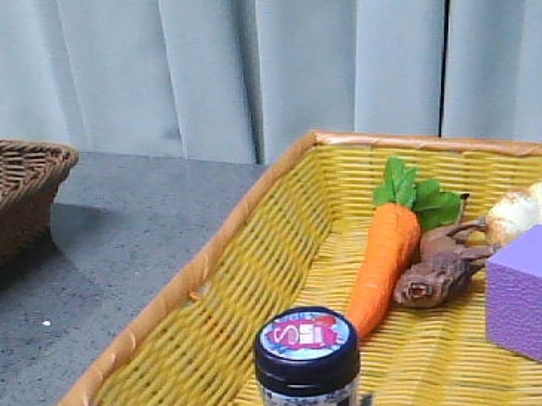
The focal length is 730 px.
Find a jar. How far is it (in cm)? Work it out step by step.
Pixel: (306, 347)
Endpoints: (262, 388), (357, 388)
Size in pixels = 357 - 262 = 95 px
True size: about 4.2 cm
Distance = focal length * true size / size in pixels = 730 * 4.2 / 95 = 32.3 cm
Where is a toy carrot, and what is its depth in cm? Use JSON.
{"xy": [412, 208], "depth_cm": 56.5}
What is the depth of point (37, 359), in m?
0.47
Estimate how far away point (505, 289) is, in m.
0.44
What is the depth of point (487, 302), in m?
0.45
